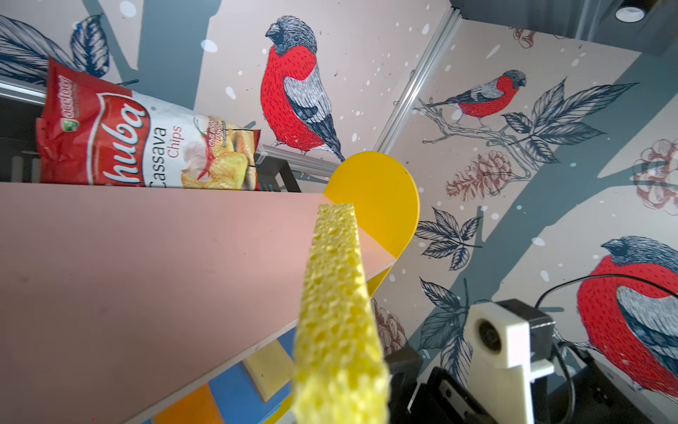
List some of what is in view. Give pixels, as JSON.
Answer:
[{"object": "tan sponge", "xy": [269, 366]}]

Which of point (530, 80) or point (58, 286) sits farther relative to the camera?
point (530, 80)

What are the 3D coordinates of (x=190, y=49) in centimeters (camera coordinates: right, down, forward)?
(-23.8, -23.7, 38.5)

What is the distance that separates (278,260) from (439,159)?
0.625 meters

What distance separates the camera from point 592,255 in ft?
1.707

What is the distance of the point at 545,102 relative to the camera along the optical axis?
1.864 ft

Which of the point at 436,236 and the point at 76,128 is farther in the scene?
the point at 436,236

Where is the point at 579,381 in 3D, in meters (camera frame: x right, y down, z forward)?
(0.194, 0.131, 0.190)

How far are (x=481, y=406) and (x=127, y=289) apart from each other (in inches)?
10.83

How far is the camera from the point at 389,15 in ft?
1.938

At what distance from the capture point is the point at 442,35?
71.5 cm

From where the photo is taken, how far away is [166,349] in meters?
0.149

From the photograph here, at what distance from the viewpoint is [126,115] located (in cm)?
29.5

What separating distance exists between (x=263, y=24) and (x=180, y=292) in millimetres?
447

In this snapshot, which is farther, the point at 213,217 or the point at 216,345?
the point at 213,217

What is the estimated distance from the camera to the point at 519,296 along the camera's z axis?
59.9cm

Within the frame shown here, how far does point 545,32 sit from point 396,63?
1.154 feet

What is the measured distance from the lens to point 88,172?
0.893 ft
